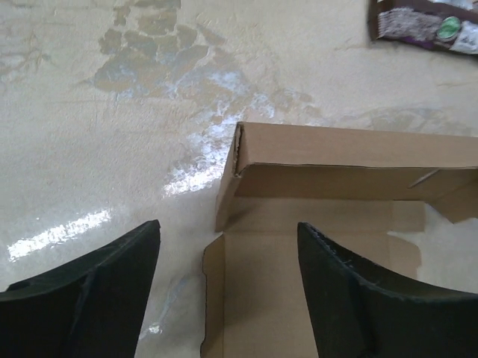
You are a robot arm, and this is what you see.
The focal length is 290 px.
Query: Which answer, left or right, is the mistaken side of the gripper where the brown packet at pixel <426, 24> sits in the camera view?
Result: Left
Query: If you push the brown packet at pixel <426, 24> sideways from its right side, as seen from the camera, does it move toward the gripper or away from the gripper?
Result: Toward the gripper
